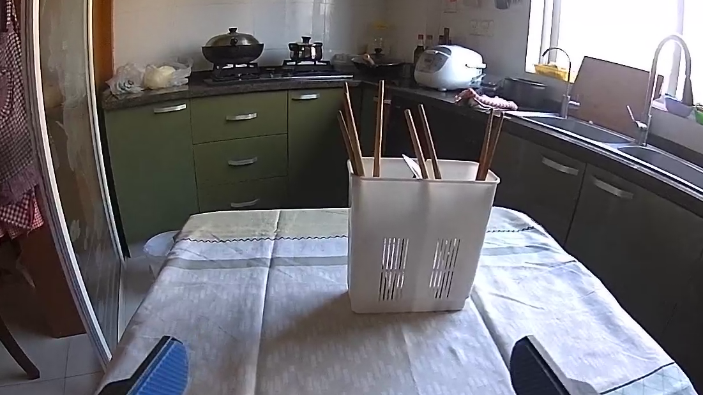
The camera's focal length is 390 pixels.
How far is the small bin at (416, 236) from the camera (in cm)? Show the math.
True span: about 13.6 cm
Edge pixels: (349, 235), (484, 238)
Span in pixels = sqrt((484 - 349)^2 + (238 - 235)^2) = 135 px
Depth = focal length * true span / span in pixels = 390 * 13.6 / 135 = 39.3 cm
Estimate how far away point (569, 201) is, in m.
0.988
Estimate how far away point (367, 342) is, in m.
0.379
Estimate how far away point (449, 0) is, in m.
1.894
